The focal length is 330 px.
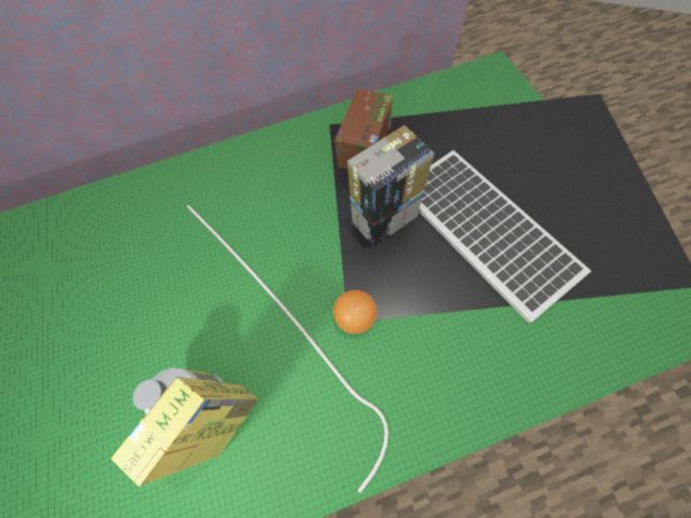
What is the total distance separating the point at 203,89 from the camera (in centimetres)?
75.2

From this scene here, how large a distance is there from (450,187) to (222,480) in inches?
22.10

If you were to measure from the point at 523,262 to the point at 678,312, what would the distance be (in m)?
0.23

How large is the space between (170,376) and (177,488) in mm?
177

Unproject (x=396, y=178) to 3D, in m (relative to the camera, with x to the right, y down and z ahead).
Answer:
(0.065, -0.101, 0.421)

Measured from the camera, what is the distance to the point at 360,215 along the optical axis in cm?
52.4

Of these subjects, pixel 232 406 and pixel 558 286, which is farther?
pixel 558 286

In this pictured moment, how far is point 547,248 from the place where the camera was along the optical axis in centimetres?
52.9

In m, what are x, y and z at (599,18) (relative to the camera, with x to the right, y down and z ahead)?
(1.559, -1.473, 2.048)

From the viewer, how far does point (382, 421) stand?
18.05 inches

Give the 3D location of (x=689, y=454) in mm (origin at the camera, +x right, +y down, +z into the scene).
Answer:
(1199, 683, 1165)

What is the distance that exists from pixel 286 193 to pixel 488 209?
355mm

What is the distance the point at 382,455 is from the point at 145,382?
1.003ft

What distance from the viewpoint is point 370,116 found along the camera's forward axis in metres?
0.58

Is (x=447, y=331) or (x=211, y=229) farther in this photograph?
(x=211, y=229)

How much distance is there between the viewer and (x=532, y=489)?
115.4 cm

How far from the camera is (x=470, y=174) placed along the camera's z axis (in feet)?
1.93

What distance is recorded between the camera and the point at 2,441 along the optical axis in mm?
481

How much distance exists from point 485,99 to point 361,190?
41.2 centimetres

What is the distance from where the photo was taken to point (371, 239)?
1.786ft
